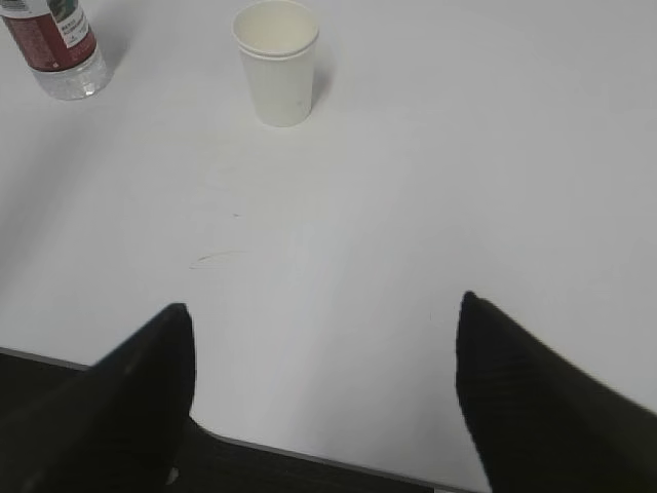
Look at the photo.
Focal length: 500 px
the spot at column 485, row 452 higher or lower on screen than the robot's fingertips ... Lower.
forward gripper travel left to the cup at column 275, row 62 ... 0.324 m.
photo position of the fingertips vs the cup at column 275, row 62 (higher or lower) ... Lower.
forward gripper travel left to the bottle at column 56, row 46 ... 0.373 m.
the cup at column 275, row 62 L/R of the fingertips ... Left.
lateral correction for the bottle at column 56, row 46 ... Left.
